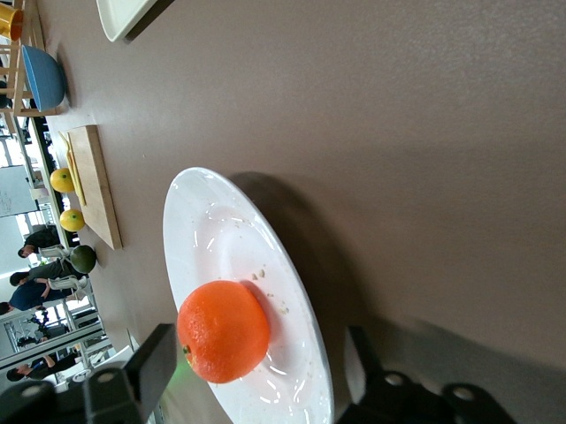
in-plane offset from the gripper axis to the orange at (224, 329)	Left by 3.1 cm / down by 2.8 cm
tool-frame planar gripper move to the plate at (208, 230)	Left by 5.3 cm / up by 3.1 cm
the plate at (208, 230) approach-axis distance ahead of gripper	13.1 cm
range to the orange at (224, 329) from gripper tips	8.0 cm
